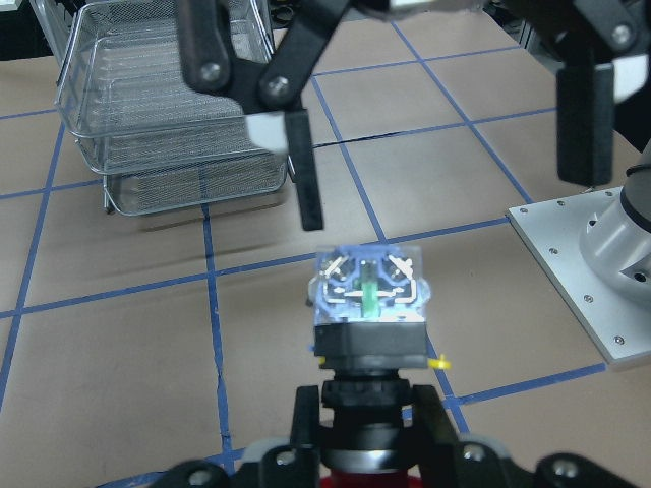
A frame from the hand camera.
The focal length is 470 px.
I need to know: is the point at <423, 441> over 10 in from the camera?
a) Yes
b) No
b
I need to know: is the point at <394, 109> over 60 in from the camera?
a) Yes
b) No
b
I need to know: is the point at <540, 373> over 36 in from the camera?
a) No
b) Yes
a
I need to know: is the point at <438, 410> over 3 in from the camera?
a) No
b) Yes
b
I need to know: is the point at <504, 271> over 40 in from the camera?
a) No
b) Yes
a
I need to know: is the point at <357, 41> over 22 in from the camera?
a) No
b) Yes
b
